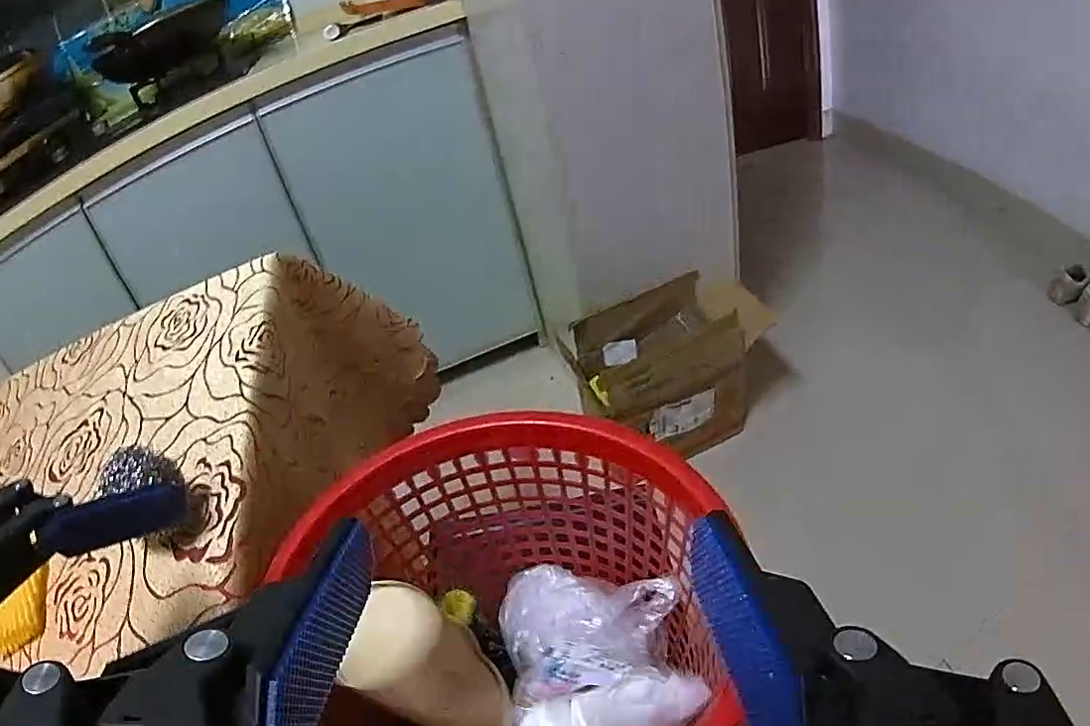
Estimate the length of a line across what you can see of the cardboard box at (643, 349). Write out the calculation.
Actual span ≈ 31.0 cm
Opposite edges: (572, 328), (744, 379)
Span in the image = sqrt((744 - 572)^2 + (379 - 328)^2) = 179 px
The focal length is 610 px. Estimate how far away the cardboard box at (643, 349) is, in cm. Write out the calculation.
Depth = focal length * actual span / span in the image = 610 * 31.0 / 179 = 105.6 cm
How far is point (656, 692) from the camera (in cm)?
21.2
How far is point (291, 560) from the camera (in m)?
0.254
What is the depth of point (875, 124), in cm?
178.9
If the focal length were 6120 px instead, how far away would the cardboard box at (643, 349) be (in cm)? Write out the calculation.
Depth = focal length * actual span / span in the image = 6120 * 31.0 / 179 = 1059.9 cm
